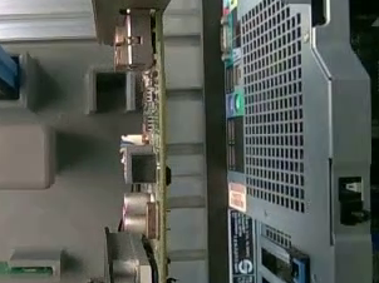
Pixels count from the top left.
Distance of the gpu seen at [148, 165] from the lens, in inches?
It's about 5.6 inches away.

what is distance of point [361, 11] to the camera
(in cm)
Somewhere near 37.3 centimeters.

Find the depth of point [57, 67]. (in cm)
Around 34.9 centimeters.

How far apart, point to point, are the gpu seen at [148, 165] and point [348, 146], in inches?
About 4.0 inches, straight-line.

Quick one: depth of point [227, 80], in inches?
That's 13.8 inches.

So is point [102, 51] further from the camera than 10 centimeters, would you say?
Yes

